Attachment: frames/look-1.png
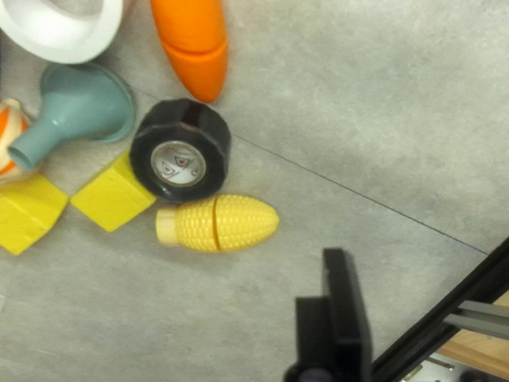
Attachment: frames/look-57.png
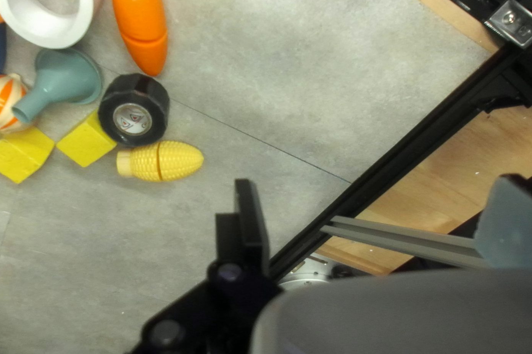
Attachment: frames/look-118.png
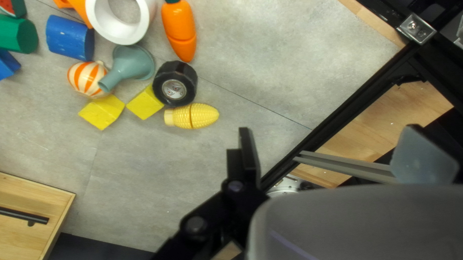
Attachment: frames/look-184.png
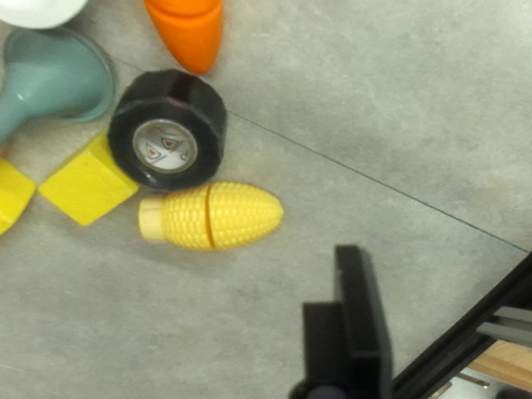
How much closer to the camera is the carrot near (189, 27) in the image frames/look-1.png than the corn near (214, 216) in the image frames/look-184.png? 80 mm
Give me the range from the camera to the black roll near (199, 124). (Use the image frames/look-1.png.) 325 mm
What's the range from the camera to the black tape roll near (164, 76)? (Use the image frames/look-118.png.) 322 mm
